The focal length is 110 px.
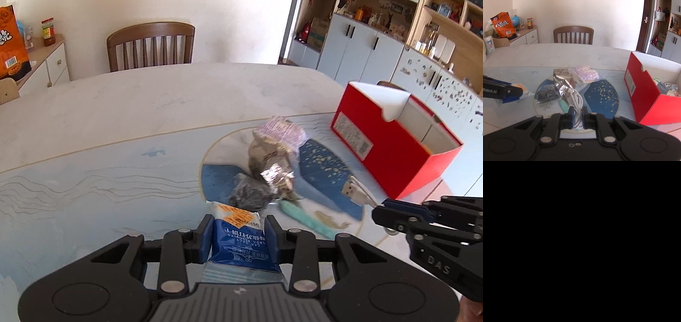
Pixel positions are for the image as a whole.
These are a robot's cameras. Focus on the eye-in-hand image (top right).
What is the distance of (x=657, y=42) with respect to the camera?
2.149m

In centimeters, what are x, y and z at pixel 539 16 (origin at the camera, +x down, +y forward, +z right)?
(-77.6, 106.2, -51.1)

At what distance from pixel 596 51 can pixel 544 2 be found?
99.4 cm

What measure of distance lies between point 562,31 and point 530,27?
0.403 metres

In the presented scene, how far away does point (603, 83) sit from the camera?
354 millimetres

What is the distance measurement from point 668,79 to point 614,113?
0.324 metres

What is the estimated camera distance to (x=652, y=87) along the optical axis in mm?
187

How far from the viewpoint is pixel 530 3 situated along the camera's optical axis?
3.099 ft

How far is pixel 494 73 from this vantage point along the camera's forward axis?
1.219 ft

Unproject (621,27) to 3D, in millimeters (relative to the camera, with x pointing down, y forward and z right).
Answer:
(-646, 1134, 486)

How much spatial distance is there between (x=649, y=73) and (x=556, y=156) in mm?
424

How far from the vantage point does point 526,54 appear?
0.523 metres

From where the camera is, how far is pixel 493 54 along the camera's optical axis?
21.42 inches

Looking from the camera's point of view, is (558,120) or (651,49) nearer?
(558,120)

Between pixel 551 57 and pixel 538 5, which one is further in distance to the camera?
pixel 538 5

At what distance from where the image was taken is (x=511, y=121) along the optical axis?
0.690ft

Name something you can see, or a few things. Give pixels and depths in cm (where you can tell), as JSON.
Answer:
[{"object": "pink-printed packet", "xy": [587, 74], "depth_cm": 32.3}, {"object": "coiled white USB cable", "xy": [576, 100]}, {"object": "wooden chair", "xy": [573, 29], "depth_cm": 111.1}, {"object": "blue-patterned mat", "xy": [602, 94], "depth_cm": 31.1}, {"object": "red box", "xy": [646, 94], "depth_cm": 21.1}, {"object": "dark packet", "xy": [546, 94], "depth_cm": 27.3}]
